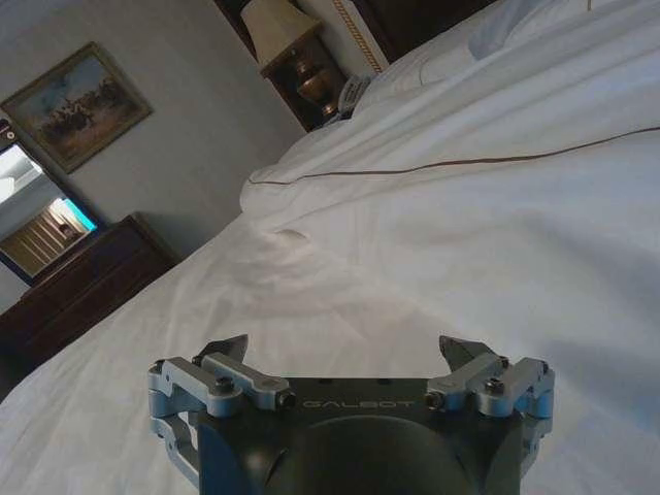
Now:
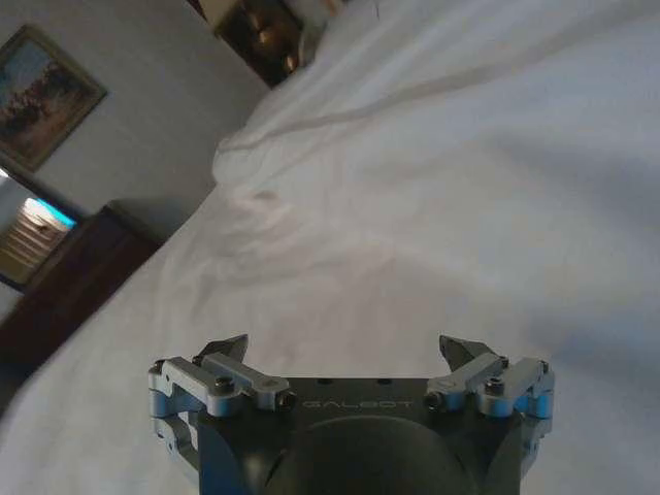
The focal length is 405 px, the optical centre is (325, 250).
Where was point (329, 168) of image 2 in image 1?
[361, 219]
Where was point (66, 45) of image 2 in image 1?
[124, 65]
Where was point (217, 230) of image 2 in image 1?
[238, 257]
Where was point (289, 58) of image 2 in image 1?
[328, 106]
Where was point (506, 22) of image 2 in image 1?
[543, 116]
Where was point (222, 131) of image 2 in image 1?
[252, 162]
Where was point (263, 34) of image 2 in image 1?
[308, 81]
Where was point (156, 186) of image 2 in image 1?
[180, 204]
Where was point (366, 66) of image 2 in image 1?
[407, 130]
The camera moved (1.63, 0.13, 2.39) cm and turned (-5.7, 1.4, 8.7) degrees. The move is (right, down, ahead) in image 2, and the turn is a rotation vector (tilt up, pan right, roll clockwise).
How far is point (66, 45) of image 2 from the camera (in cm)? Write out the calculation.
In image 1: (124, 65)
Lens distortion: small
Corrected for the turn = (124, 65) rotated by (5.7, -1.4, -8.7) degrees = (71, 47)
Disparity in x = 71 - 66 = 5 px, too small to triangulate
Depth by eye ≈ 278.1 cm
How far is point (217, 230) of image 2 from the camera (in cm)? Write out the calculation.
In image 1: (238, 257)
Lens distortion: small
Corrected for the turn = (238, 257) rotated by (5.7, -1.4, -8.7) degrees = (226, 231)
Disparity in x = 226 - 217 = 9 px, too small to triangulate
Depth by eye ≈ 91.0 cm
